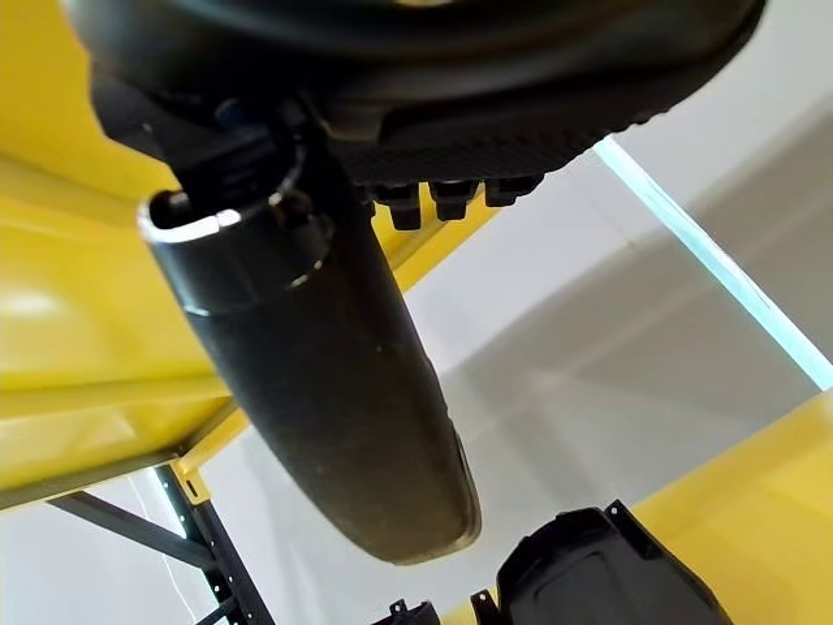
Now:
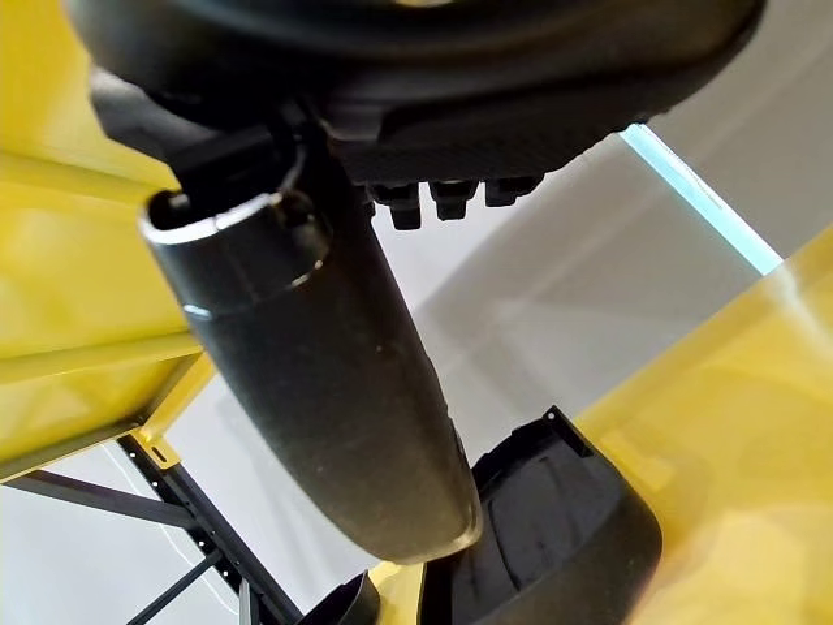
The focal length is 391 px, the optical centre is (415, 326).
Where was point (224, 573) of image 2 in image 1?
[234, 624]
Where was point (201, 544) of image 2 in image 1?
[216, 590]
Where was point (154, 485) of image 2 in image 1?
[182, 519]
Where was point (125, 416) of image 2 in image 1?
[167, 445]
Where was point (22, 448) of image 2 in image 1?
[73, 468]
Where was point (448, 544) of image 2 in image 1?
on the gripper
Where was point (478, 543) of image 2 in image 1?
out of view
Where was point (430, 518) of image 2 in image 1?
on the gripper
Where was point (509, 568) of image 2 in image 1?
out of view
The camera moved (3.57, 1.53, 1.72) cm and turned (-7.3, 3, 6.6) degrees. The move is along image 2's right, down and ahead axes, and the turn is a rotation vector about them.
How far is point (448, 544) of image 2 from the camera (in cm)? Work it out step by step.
Match in image 1: it moves with the camera, so can't triangulate
Depth ≈ 9.4 cm
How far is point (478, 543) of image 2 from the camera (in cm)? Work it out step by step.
Match in image 1: out of view, so can't triangulate
Depth ≈ 26.8 cm
